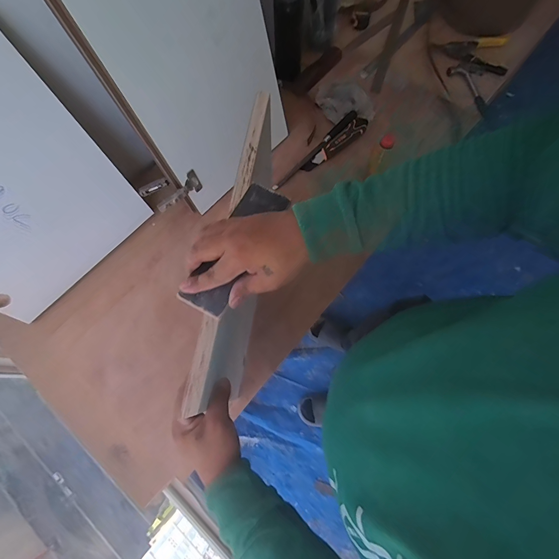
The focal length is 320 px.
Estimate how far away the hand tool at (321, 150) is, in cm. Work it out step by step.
Edge pixels: (273, 189), (357, 113)
Actual size parallel to the image plane ≈ 31.8 cm
Size in pixels = sqrt((357 - 273)^2 + (189 - 113)^2) = 113 px
Depth = focal length * actual size / size in pixels = 320 * 31.8 / 113 = 90.1 cm
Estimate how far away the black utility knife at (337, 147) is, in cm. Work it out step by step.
Edge pixels: (300, 170), (367, 119)
Actual size parallel to the image plane ≈ 23.6 cm
Size in pixels = sqrt((367 - 300)^2 + (170 - 119)^2) = 84 px
Depth = focal length * actual size / size in pixels = 320 * 23.6 / 84 = 89.9 cm
